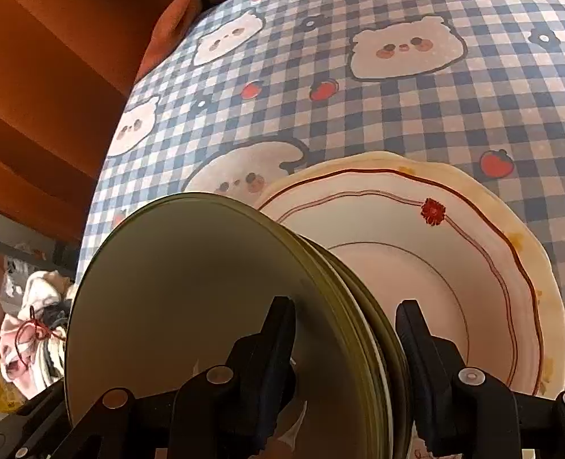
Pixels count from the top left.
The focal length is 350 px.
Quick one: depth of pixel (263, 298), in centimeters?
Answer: approximately 12.7 cm
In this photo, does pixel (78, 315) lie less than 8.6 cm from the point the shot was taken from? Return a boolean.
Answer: false
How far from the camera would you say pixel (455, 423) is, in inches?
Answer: approximately 2.4 in
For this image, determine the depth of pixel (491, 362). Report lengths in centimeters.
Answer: approximately 12.5 cm
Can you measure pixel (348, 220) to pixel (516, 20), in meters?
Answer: approximately 0.251 m
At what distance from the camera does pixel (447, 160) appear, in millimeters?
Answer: approximately 211 mm
